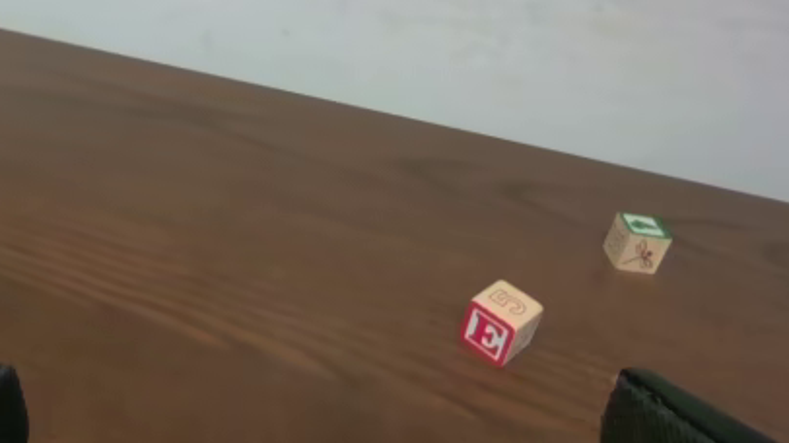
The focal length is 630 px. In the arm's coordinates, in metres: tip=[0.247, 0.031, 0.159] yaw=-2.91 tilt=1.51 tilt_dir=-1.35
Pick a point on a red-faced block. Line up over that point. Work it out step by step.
Red-faced block: at (502, 317)
Spot straight below the gripper: below the picture
Offset right in the picture ≈ 0.123 m
Offset up in the picture ≈ 0.190 m
Picture right, in the arm's axes = (cos(yaw), sin(yaw)) = (cos(-2.91), sin(-2.91)) = (-0.973, -0.230)
Picture up, in the arm's axes = (-sin(yaw), cos(yaw)) = (0.230, -0.973)
Move = offset right * picture right + offset up * picture up = 0.123 * (-0.973, -0.230) + 0.190 * (0.230, -0.973) = (-0.076, -0.213) m
Target = tip + move = (0.247, 0.031) + (-0.076, -0.213) = (0.171, -0.182) m
Distance to move = sqrt((-0.076)^2 + (-0.213)^2) = 0.226 m
Already lined up (within 0.02 m)? 0.226 >= 0.02, so no
